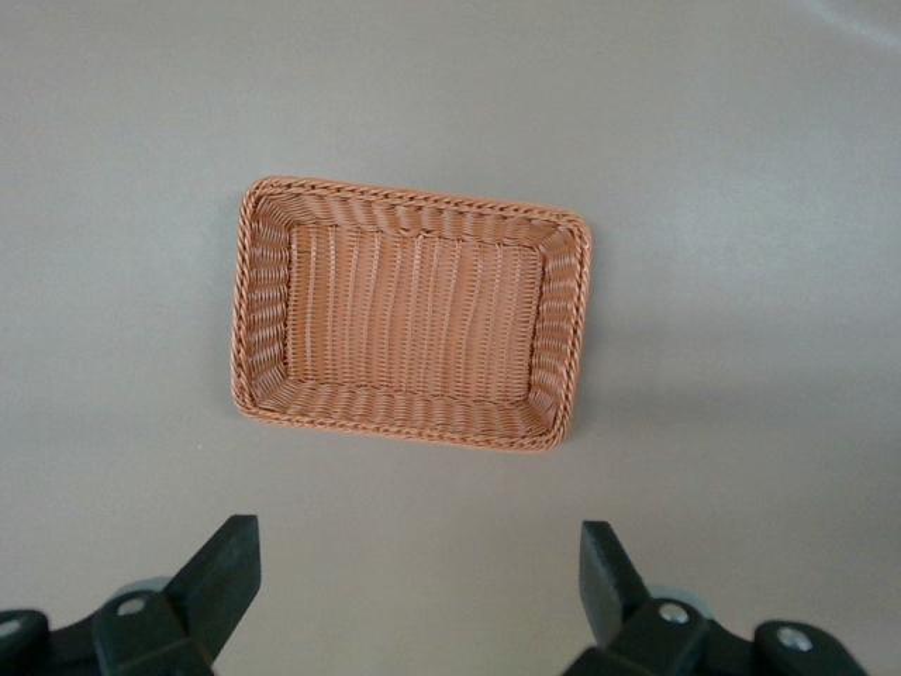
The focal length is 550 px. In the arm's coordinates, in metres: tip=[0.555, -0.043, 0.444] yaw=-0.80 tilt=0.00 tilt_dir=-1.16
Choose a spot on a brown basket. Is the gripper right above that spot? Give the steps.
Brown basket: pixel (401, 313)
Where the gripper would land: (445, 365)
Error right in the image ≈ -0.047 m
Error up in the image ≈ 0.058 m
Image right, in the arm's axes = (cos(yaw), sin(yaw)) = (cos(-0.80), sin(-0.80)) = (0.697, -0.717)
Image up, in the arm's axes = (-sin(yaw), cos(yaw)) = (0.717, 0.697)
Move = error right × image right + error up × image up = -0.047 × (0.697, -0.717) + 0.058 × (0.717, 0.697) = (0.009, 0.074) m
Target = tip + move = (0.555, -0.043) + (0.009, 0.074) = (0.564, 0.031) m
Distance to move = √(0.009² + 0.074²) = 0.075 m
Lined up (within 0.02 m)? 0.075 ≥ 0.02, so no
